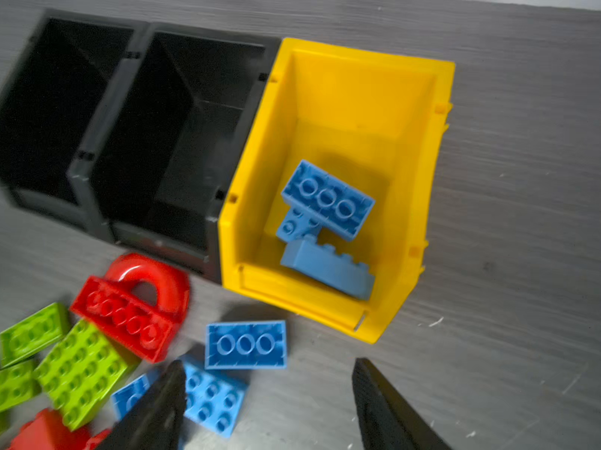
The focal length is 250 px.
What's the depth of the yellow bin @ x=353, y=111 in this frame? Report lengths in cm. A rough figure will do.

The yellow bin @ x=353, y=111 sits about 22 centimetres away.

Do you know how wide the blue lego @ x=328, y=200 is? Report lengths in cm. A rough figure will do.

My estimate is 4 centimetres.

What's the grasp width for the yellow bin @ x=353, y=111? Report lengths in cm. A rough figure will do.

Just about 12 centimetres.

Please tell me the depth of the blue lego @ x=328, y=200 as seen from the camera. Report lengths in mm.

It's 199 millimetres away.

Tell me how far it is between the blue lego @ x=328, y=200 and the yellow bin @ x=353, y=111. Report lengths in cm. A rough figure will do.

I'd say 8 centimetres.

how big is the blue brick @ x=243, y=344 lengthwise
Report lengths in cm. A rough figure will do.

Approximately 7 centimetres.

